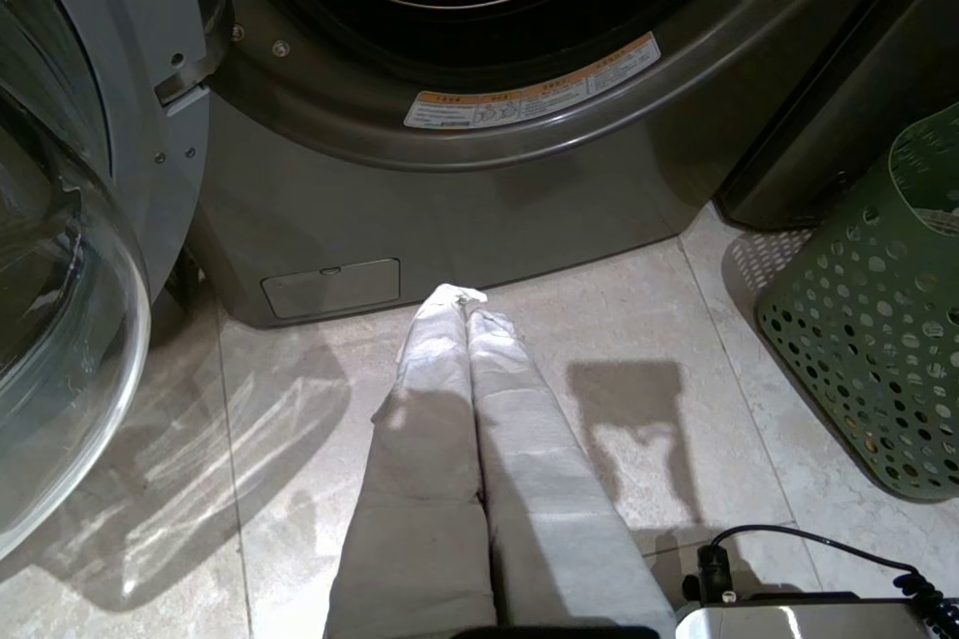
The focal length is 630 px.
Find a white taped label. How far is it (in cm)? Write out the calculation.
Position in the image: (441, 112)
Endpoints: (405, 123), (657, 58)
Span in the image = √((657 - 405)² + (123 - 58)²) = 260 px
Physical span ≈ 23.5 cm
Depth = focal length × physical span / span in the image = 630 × 23.5 / 260 = 56.9 cm
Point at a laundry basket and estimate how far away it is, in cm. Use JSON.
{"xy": [888, 310], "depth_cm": 62.2}
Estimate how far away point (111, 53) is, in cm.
32.3
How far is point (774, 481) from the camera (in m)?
0.77
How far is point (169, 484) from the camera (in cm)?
76.1
